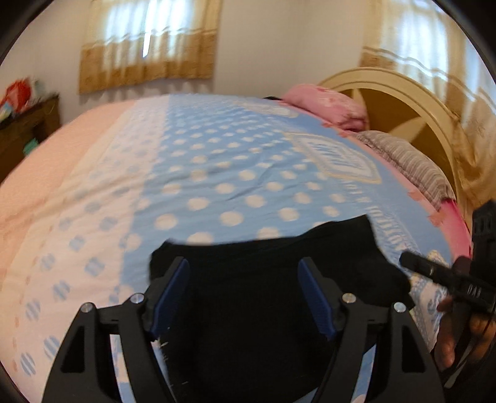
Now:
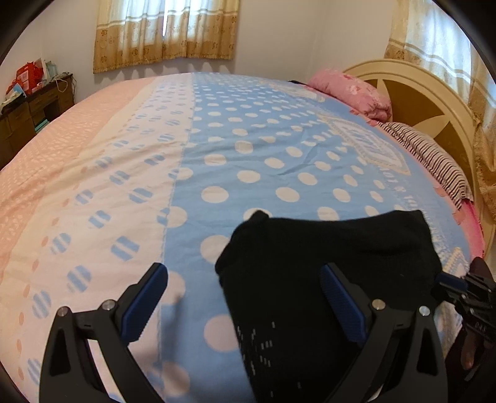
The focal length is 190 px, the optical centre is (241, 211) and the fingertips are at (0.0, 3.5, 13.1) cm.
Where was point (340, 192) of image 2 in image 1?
[288, 211]
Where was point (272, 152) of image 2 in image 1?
[225, 178]
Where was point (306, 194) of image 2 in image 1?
[250, 216]
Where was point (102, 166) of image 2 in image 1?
[79, 198]
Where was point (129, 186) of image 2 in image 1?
[100, 215]
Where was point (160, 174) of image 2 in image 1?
[124, 204]
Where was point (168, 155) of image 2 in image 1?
[132, 187]
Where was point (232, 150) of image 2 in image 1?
[189, 179]
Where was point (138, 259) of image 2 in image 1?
[103, 275]
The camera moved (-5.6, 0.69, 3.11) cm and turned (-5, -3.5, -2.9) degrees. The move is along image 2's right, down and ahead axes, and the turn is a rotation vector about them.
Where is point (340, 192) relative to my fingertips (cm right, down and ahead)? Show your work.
Same point in image 1: (288, 211)
Lens distortion: too large to triangulate
Depth by eye ≈ 25.3 cm
Right of the camera ≈ 14.6 cm
Down from the camera ≈ -2.9 cm
From the fingertips = (right, down, depth) - fingertips = (14.6, -2.9, 25.3) - (0.0, 3.5, 13.1) = (14.6, -6.4, 12.2) cm
Would closing now pinch that exact spot? no
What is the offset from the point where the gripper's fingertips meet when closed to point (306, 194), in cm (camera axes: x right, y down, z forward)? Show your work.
Same point in image 1: (250, 216)
Lens distortion: too large to triangulate
Depth by eye ≈ 23.7 cm
Right of the camera ≈ 8.4 cm
Down from the camera ≈ -2.3 cm
From the fingertips = (right, down, depth) - fingertips = (8.4, -2.3, 23.7) - (0.0, 3.5, 13.1) = (8.4, -5.8, 10.6) cm
Would closing now pinch that exact spot? no
